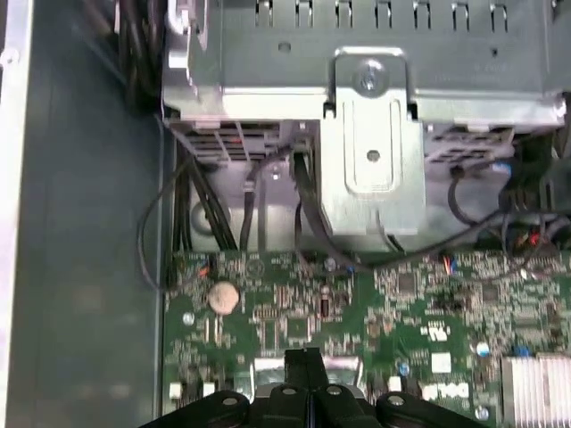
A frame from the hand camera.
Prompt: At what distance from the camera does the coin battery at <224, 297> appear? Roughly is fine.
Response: 0.23 m

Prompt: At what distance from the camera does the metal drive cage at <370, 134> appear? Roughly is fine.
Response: 0.16 m

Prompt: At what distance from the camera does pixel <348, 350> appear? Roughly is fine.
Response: 0.23 m

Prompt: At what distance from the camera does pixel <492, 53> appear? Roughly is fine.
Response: 0.17 m

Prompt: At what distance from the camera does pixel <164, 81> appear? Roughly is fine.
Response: 0.16 m

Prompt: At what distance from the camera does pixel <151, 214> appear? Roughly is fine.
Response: 0.22 m

